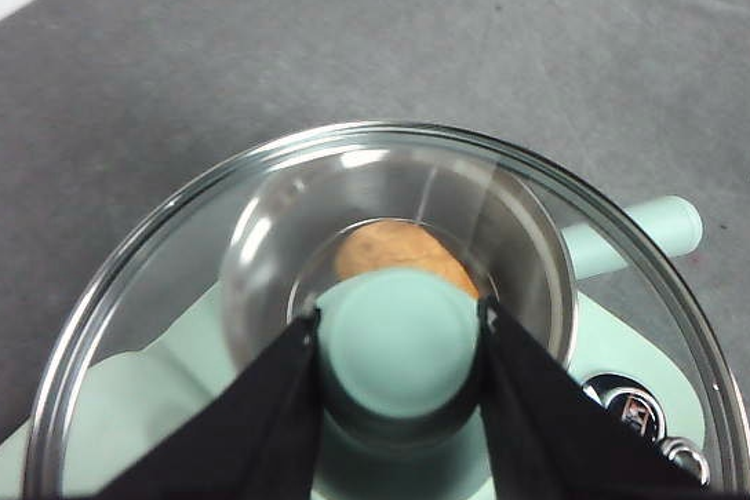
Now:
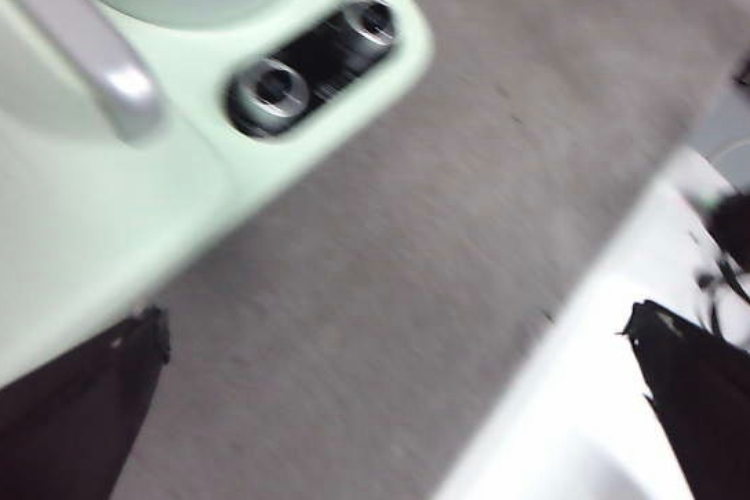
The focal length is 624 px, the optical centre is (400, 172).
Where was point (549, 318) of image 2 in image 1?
out of view
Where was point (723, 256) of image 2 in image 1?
out of view
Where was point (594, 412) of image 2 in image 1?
out of view
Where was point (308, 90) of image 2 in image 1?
out of view
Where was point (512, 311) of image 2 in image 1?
out of view
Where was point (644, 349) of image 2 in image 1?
on the gripper
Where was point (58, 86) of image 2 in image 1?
out of view
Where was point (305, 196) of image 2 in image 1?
out of view
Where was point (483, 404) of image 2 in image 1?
out of view
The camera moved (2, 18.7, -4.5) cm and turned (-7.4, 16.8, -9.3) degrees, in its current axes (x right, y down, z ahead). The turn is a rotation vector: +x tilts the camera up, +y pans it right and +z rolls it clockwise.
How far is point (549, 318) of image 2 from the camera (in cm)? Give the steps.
Same point in image 1: out of view, so can't triangulate
Depth ≈ 45.2 cm
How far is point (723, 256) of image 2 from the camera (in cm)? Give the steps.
Same point in image 1: out of view, so can't triangulate
Depth ≈ 53.1 cm
